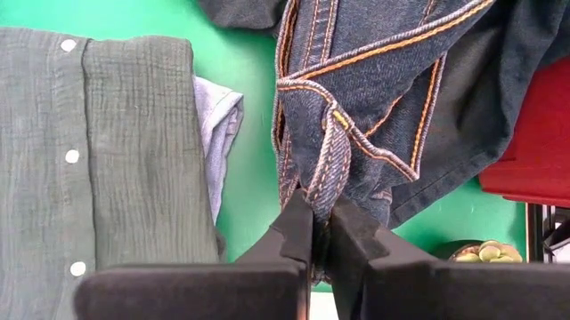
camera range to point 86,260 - 0.24 metres
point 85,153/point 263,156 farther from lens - Point 263,156
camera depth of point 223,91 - 0.32 metres
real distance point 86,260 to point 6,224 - 0.07 metres
